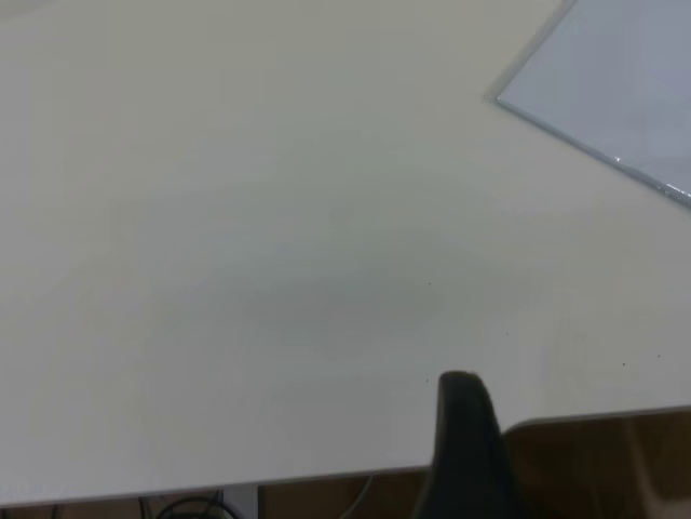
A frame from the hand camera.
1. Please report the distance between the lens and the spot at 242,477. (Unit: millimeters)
~453 millimeters
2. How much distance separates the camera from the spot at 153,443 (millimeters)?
~464 millimeters
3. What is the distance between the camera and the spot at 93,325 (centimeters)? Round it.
~50 centimeters
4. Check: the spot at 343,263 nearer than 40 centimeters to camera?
no
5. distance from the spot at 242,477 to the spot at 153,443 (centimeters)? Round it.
~7 centimeters
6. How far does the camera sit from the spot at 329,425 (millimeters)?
~466 millimeters
